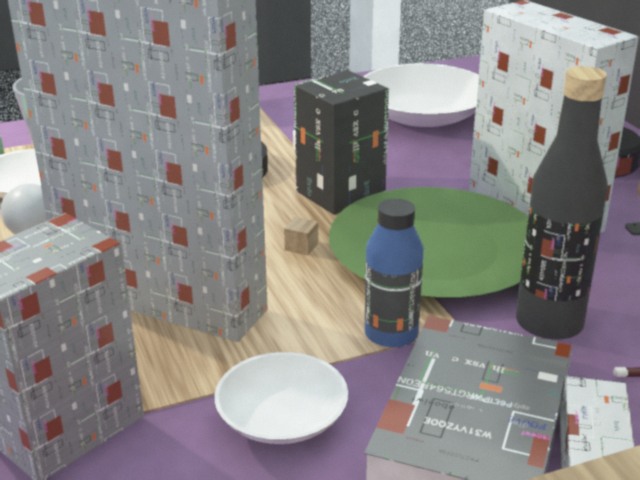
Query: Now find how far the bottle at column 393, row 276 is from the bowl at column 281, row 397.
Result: around 13.2 cm
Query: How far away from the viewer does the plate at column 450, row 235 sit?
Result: around 94.8 cm
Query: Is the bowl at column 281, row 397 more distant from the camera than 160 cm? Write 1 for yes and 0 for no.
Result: 0
